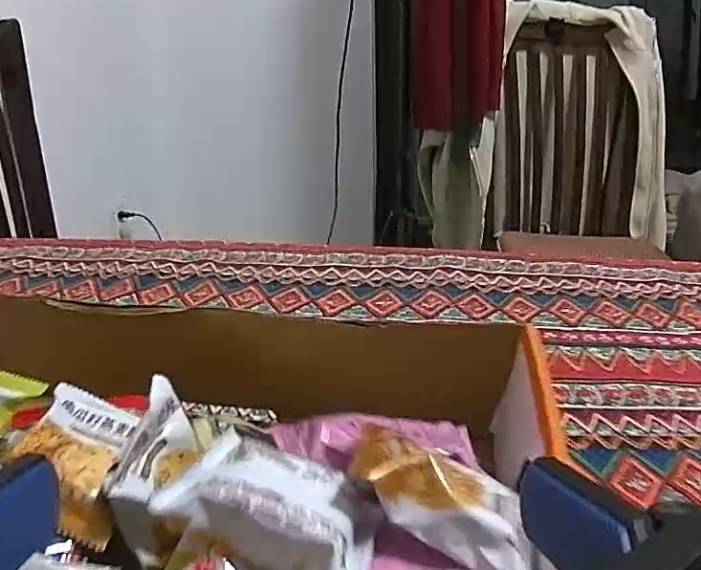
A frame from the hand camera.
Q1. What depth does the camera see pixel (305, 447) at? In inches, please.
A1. The camera is 10.5 in from pixel (305, 447).

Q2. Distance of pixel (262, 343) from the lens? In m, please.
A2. Close to 0.369 m.

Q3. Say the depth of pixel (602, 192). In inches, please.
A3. It's about 61.3 in away.

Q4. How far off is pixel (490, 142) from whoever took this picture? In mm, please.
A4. Estimated at 1477 mm.

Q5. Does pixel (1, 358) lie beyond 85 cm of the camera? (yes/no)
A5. No

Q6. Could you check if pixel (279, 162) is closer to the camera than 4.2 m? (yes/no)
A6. Yes

